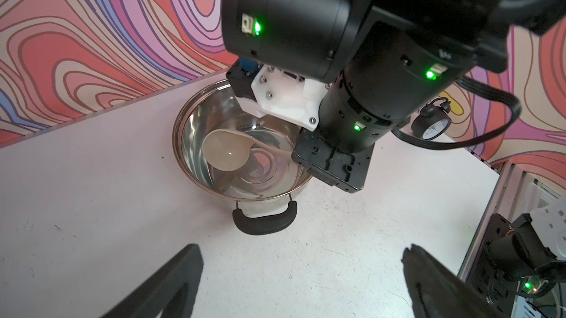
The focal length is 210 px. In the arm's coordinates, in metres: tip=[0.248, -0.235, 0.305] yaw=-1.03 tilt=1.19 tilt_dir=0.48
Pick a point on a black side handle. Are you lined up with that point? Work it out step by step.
Black side handle: at (265, 224)
Spot straight below the gripper: (271, 311)
Offset right in the picture ≈ -0.021 m
Offset up in the picture ≈ 0.074 m
Picture right, in the arm's axes = (cos(yaw), sin(yaw)) = (cos(-1.03), sin(-1.03)) = (0.515, -0.857)
Picture up, in the arm's axes = (-sin(yaw), cos(yaw)) = (0.857, 0.515)
Move = offset right × picture right + offset up × picture up = -0.021 × (0.515, -0.857) + 0.074 × (0.857, 0.515) = (0.053, 0.056) m
Goal = tip + move = (0.248, -0.235) + (0.053, 0.056) = (0.301, -0.179) m
Distance to move = √(0.053² + 0.056²) = 0.077 m
Lined up (within 0.02 m)? 0.077 ≥ 0.02, so no
